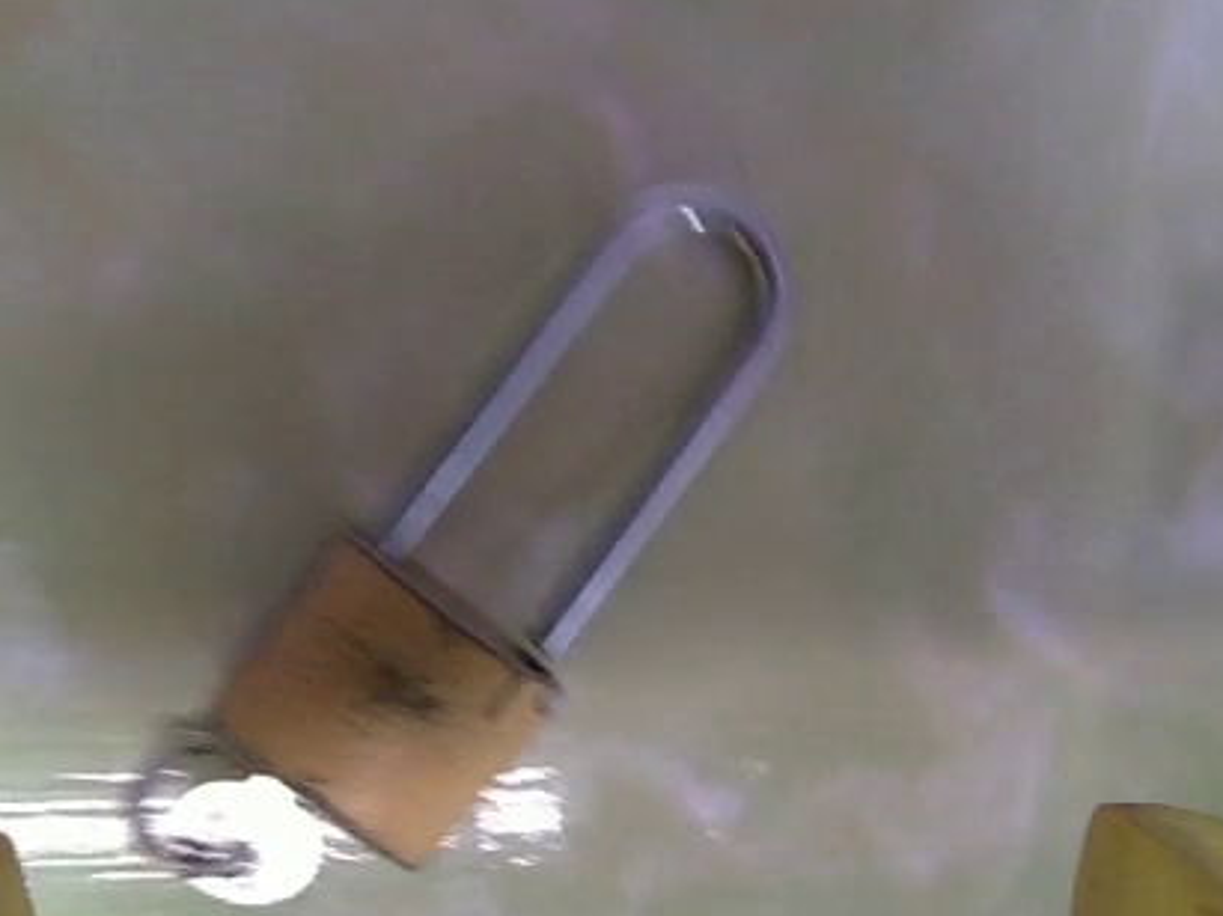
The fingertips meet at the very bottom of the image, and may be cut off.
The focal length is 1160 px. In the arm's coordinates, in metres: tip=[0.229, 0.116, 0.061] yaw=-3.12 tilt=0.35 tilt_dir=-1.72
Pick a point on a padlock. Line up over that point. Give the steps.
Padlock: pixel (379, 697)
Going straight down, the gripper lands at: (529, 735)
Gap right in the picture ≈ -0.016 m
Gap up in the picture ≈ 0.005 m
Picture right, in the arm's axes = (cos(yaw), sin(yaw)) = (cos(-3.12), sin(-3.12)) = (-1.000, -0.022)
Picture up, in the arm's axes = (-sin(yaw), cos(yaw)) = (0.022, -1.000)
Move = gap right * picture right + gap up * picture up = -0.016 * (-1.000, -0.022) + 0.005 * (0.022, -1.000) = (0.016, -0.005) m
Goal = tip + move = (0.229, 0.116) + (0.016, -0.005) = (0.245, 0.111) m
Length of the move = sqrt(0.016^2 + (-0.005)^2) = 0.017 m
Already lined up (within 0.02 m)? 0.017 < 0.02, so yes
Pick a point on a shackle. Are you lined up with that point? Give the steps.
Shackle: pixel (682, 212)
Going straight down, the gripper lands at: (529, 735)
Gap right in the picture ≈ 0.019 m
Gap up in the picture ≈ 0.057 m
Picture right, in the arm's axes = (cos(yaw), sin(yaw)) = (cos(-3.12), sin(-3.12)) = (-1.000, -0.022)
Picture up, in the arm's axes = (-sin(yaw), cos(yaw)) = (0.022, -1.000)
Move = gap right * picture right + gap up * picture up = 0.019 * (-1.000, -0.022) + 0.057 * (0.022, -1.000) = (-0.018, -0.057) m
Goal = tip + move = (0.229, 0.116) + (-0.018, -0.057) = (0.211, 0.059) m
Length of the move = sqrt((-0.018)^2 + (-0.057)^2) = 0.060 m
Lined up (within 0.02 m)? 0.060 >= 0.02, so no
